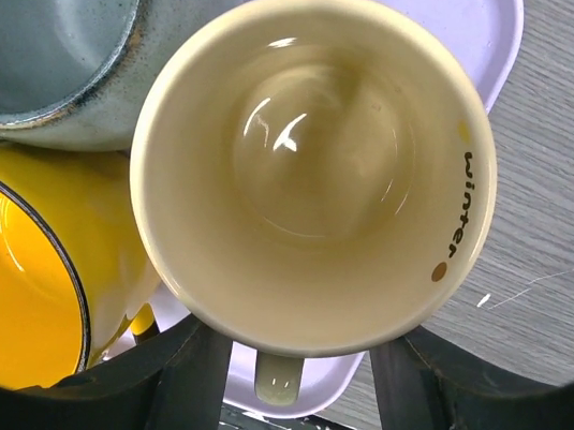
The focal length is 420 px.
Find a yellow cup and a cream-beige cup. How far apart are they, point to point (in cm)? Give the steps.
Yellow cup: at (59, 306), depth ≈ 18.2 cm
Cream-beige cup: at (314, 164), depth ≈ 14.4 cm
Gap in the image plane ≈ 12.2 cm
Depth gap = 18.2 - 14.4 = 3.8 cm
Distance = √(gap in the image plane² + depth gap²) = √(12.2² + 3.8²) = 12.8 cm
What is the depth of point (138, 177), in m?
0.09
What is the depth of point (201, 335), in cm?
10.7
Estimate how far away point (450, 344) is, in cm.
9.8
